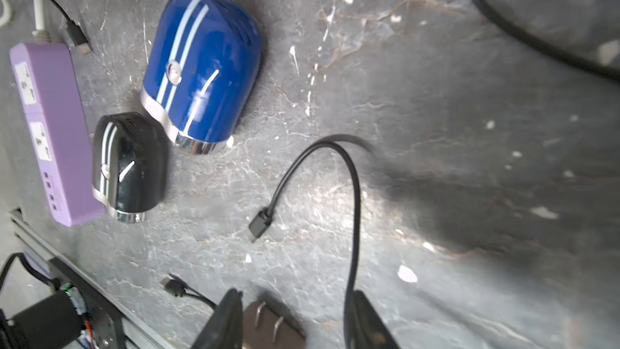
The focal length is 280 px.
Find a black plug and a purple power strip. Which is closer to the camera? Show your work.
Black plug: at (260, 221), depth ≈ 16.3 cm
Purple power strip: at (42, 62), depth ≈ 24.6 cm
Compare the depths: 16.3 < 24.6
Closer to the camera: black plug
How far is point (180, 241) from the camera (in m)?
0.22
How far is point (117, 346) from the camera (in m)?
0.32
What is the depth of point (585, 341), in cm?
9.6
